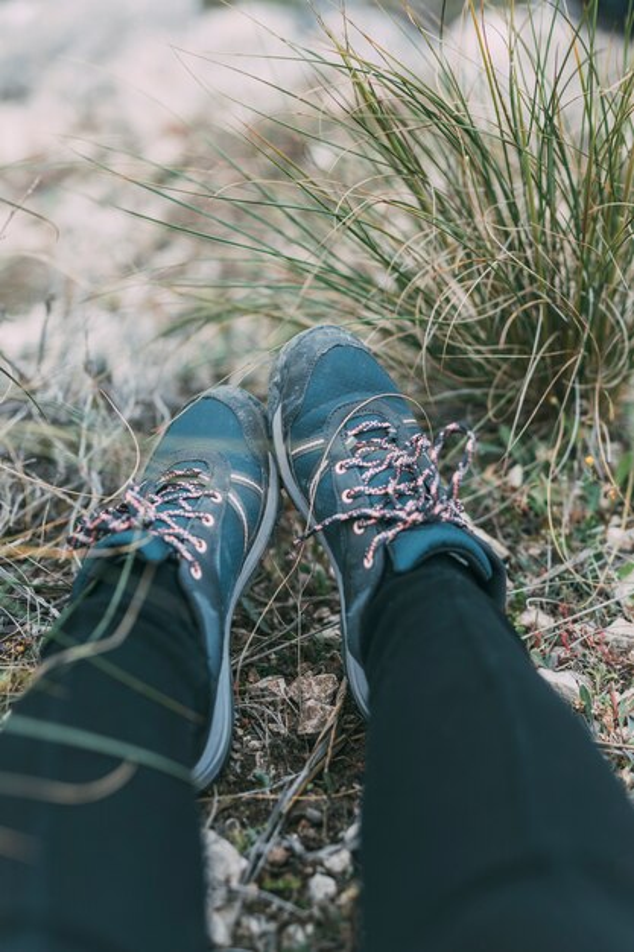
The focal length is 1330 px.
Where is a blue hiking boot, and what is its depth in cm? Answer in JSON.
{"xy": [198, 529], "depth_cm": 72.9}
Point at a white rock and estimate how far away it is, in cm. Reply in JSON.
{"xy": [221, 887], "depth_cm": 63.3}
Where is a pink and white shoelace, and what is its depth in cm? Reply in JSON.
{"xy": [400, 484], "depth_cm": 73.9}
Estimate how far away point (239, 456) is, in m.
0.796
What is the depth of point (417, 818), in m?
0.565
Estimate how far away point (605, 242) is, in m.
0.771
